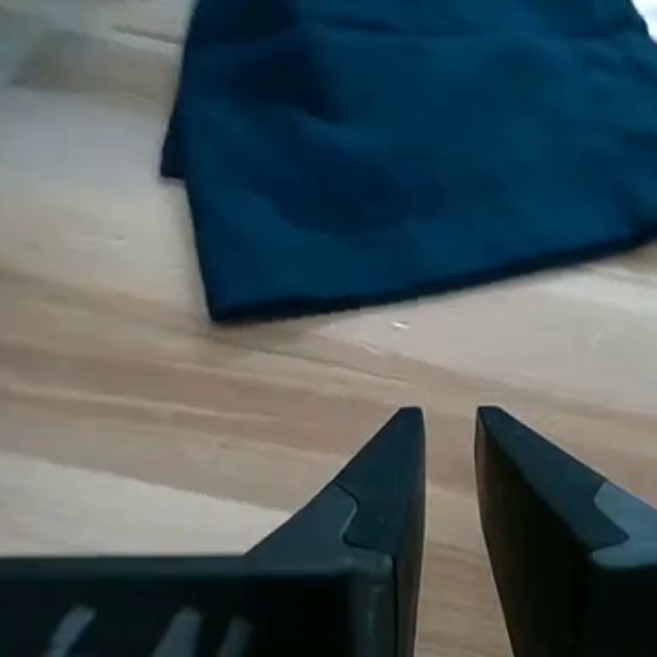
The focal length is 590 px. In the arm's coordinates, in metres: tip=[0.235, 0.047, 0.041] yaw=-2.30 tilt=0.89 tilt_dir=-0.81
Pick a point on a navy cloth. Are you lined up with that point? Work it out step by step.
Navy cloth: at (427, 146)
Spot straight below the gripper: (418, 506)
Offset right in the picture ≈ 0.005 m
Offset up in the picture ≈ 0.133 m
Picture right, in the arm's axes = (cos(yaw), sin(yaw)) = (cos(-2.30), sin(-2.30)) = (-0.666, -0.746)
Picture up, in the arm's axes = (-sin(yaw), cos(yaw)) = (0.746, -0.666)
Move = offset right · picture right + offset up · picture up = 0.005 · (-0.666, -0.746) + 0.133 · (0.746, -0.666) = (0.096, -0.092) m
New position = tip + move = (0.235, 0.047) + (0.096, -0.092) = (0.331, -0.045) m
Length of the move = √(0.096² + (-0.092)²) = 0.133 m
Lined up (within 0.02 m)? 0.133 ≥ 0.02, so no
